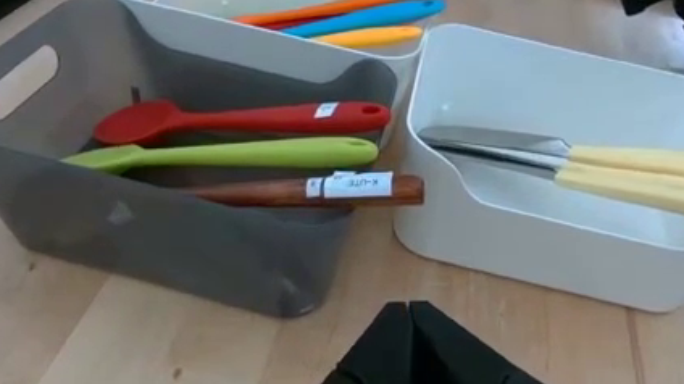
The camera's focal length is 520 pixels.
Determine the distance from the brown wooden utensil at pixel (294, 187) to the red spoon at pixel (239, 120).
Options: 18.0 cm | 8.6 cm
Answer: 8.6 cm
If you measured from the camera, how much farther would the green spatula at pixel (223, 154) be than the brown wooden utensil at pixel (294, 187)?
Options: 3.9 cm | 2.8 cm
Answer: 3.9 cm
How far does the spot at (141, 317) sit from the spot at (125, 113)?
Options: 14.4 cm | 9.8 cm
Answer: 14.4 cm
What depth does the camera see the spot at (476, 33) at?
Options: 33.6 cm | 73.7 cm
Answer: 33.6 cm
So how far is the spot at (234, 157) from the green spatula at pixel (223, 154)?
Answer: 0.7 cm.
